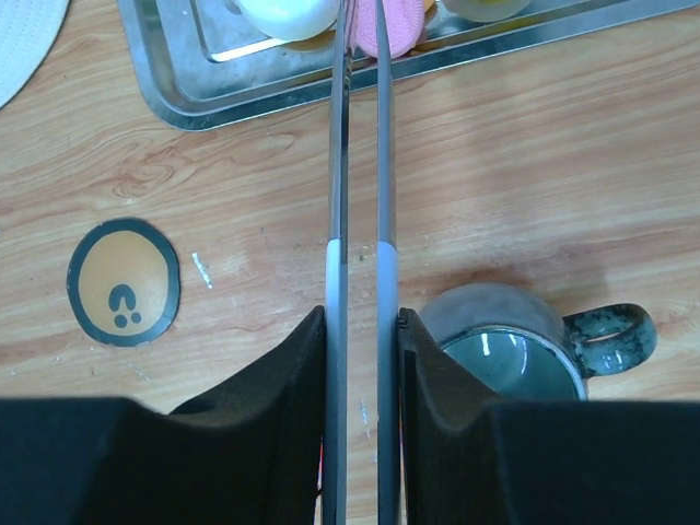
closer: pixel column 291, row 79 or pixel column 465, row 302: Pixel column 465, row 302
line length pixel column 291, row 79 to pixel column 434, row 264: 0.142 meters
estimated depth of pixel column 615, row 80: 0.252 meters
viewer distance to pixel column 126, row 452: 0.039 meters
